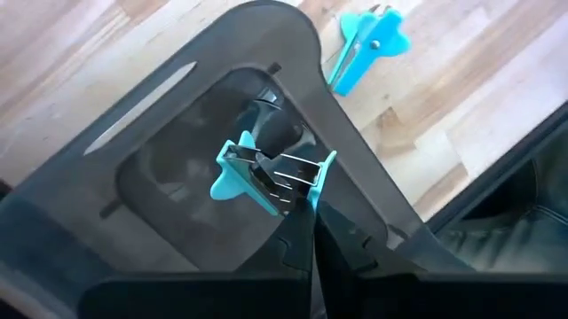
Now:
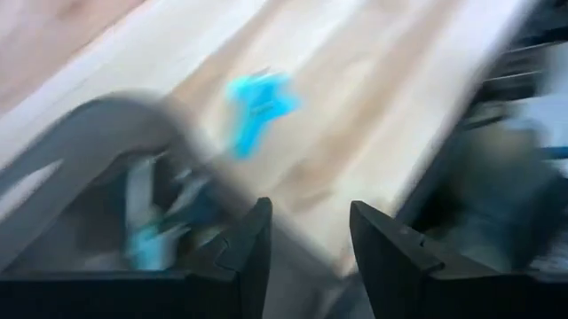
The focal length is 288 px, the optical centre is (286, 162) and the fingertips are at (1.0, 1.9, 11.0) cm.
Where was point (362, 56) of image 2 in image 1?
[485, 5]
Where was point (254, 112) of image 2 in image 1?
[362, 48]
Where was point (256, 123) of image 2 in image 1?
[362, 60]
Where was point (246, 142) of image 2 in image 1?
[349, 77]
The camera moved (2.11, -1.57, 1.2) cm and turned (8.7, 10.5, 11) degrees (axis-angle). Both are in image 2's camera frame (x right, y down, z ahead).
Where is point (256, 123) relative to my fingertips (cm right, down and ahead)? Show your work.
Same point in image 1: (362, 60)
Lens distortion: small
With the camera's turn undone = (362, 60) rotated by (-8.7, -10.5, -11) degrees = (291, 102)
Shift in x = 291 − 256 = 35 px
Pixels from centre = 291 − 286 = 5 px
Depth = (focal length × move right − pixels from centre × move ahead) / shift = (288 × 2.11 − 5 × 1.2) / 35 = (607.68 − 6) / 35 = 601.68 / 35 = 17.2 cm
Right of the camera = (x − centre x) × depth / focal length = (256 − 286) × 17.2 / 288 = -1.8 cm
Down from the camera = (y − centre y) × depth / focal length = (123 − 162) × 17.2 / 288 = -2.3 cm
From the fingertips = (right, down, depth) − fingertips = (-1.8, -2.3, 17.2) − (1.0, 1.9, 11.0) = (-2.8, -4.2, 6.2) cm
Between the fingers? no
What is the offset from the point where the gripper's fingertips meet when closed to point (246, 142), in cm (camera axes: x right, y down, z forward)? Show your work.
Same point in image 1: (349, 77)
Lens distortion: small
With the camera's turn undone = (349, 77) rotated by (-8.7, -10.5, -11) degrees = (282, 119)
Shift in x = 282 − 246 = 36 px
Pixels from centre = 282 − 286 = -4 px
Depth = (focal length × move right − pixels from centre × move ahead) / shift = (288 × 2.11 − (-4) × 1.2) / 36 = (607.68 − (-4.8)) / 36 = 612.48 / 36 = 17.0 cm
Right of the camera = (x − centre x) × depth / focal length = (246 − 286) × 17.0 / 288 = -2.4 cm
Down from the camera = (y − centre y) × depth / focal length = (142 − 162) × 17.0 / 288 = -1.2 cm
From the fingertips = (right, down, depth) − fingertips = (-2.4, -1.2, 17.0) − (1.0, 1.9, 11.0) = (-3.4, -3.1, 6.0) cm
Between the fingers? no
